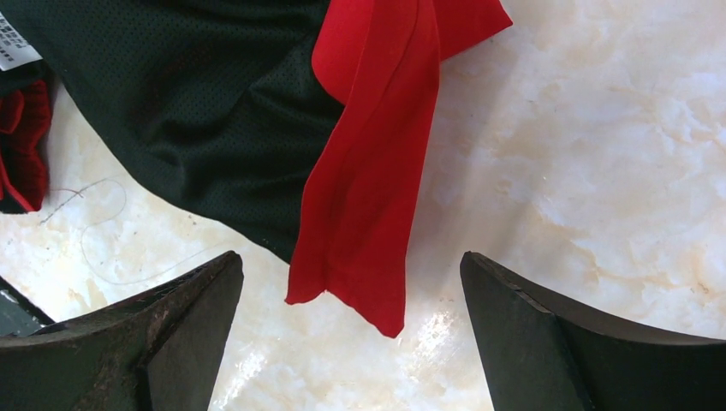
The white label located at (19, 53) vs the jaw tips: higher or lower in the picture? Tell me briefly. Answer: The white label located at (19, 53) is higher in the picture.
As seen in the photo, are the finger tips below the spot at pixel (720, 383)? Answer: No.
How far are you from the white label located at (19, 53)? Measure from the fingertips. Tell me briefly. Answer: Close to 21.1 cm.
